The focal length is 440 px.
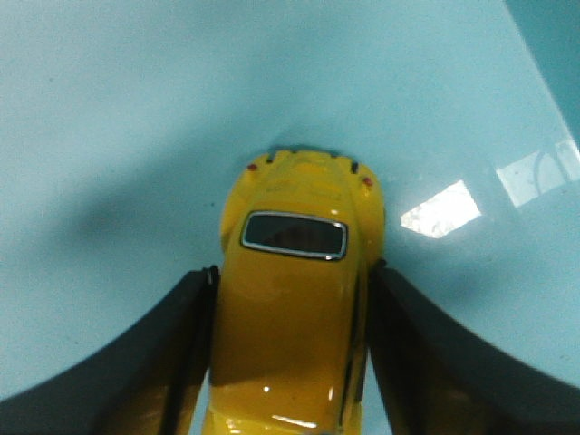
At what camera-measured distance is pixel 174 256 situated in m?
0.148

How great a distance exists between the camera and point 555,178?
0.138 m

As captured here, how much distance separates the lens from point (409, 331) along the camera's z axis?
0.300ft

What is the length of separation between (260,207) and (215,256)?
4.0 centimetres

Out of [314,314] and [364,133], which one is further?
[364,133]

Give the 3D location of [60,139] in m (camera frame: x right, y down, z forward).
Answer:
(-0.075, -0.019, 0.146)

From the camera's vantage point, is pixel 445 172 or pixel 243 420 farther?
pixel 445 172

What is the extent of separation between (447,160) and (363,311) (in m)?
0.055

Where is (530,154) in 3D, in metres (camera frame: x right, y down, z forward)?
(0.074, -0.013, 0.137)

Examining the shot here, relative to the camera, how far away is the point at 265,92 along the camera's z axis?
0.460 feet

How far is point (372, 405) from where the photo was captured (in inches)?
5.88

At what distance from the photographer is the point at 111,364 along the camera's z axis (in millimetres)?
75

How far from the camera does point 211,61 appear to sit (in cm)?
14.0

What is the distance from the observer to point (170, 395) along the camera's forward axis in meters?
0.088

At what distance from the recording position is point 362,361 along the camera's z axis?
0.119m

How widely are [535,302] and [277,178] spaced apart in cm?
9.2

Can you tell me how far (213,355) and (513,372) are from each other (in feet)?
0.216

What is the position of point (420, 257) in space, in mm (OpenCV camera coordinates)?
(42, 19, 143)

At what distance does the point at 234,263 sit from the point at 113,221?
0.193ft
